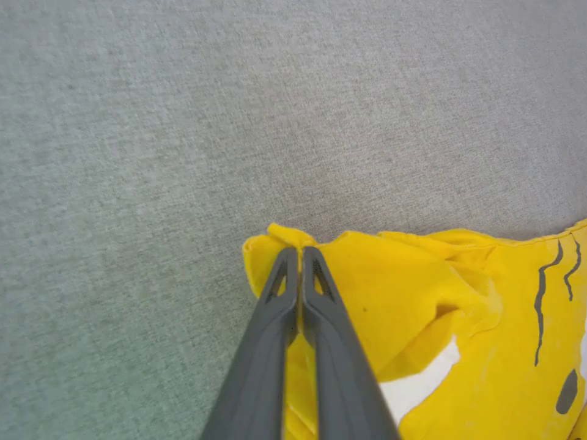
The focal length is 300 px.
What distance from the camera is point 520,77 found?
0.224 meters

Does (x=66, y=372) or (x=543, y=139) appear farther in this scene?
(x=543, y=139)

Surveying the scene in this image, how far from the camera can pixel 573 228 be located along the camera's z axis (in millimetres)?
211

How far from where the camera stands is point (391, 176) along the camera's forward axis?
0.516 ft

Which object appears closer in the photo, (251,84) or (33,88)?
(33,88)

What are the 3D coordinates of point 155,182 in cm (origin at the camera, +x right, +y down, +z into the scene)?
(-5.3, -1.4, 11.8)

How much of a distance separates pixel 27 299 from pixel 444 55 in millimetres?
250

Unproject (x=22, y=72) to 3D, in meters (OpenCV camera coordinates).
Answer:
(-0.099, -0.054, 0.109)

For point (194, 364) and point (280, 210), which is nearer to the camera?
point (194, 364)

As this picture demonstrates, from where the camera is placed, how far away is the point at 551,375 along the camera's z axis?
7.04 inches

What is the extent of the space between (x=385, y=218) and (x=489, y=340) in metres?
0.087

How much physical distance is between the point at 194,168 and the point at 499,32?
0.268 m

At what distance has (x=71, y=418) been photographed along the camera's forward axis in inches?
3.86

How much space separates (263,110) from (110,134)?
63 millimetres

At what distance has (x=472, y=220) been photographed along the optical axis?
0.174 metres

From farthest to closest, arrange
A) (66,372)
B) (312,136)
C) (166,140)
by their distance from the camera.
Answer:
(312,136) → (166,140) → (66,372)

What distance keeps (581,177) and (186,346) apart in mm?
321

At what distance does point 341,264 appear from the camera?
117 millimetres

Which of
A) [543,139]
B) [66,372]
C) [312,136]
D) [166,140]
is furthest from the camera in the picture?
[543,139]

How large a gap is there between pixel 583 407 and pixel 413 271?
0.678 ft

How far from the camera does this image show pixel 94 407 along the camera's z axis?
0.101 m

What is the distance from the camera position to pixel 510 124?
0.206 m

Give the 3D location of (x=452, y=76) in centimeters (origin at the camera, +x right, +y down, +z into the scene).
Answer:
(10.6, -9.6, 19.0)
